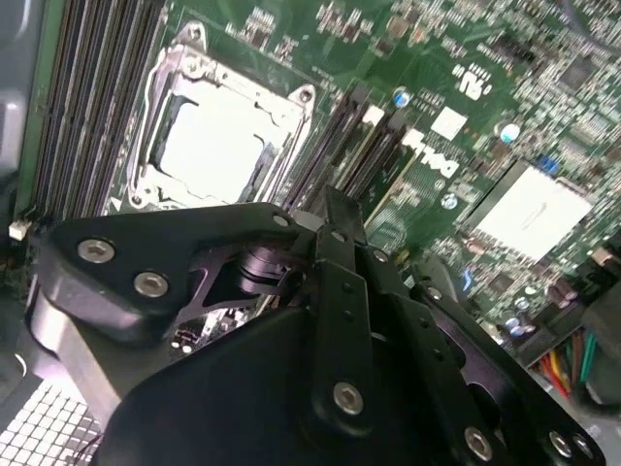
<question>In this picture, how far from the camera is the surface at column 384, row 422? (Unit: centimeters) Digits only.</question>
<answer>6.9</answer>
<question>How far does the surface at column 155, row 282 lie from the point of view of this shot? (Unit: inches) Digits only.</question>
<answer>2.8</answer>
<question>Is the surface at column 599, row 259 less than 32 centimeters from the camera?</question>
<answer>yes</answer>
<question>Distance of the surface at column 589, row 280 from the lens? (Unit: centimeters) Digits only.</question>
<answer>21.9</answer>
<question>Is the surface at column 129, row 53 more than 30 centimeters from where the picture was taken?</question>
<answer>no</answer>
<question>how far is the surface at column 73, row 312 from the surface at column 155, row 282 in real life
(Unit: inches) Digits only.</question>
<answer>0.6</answer>
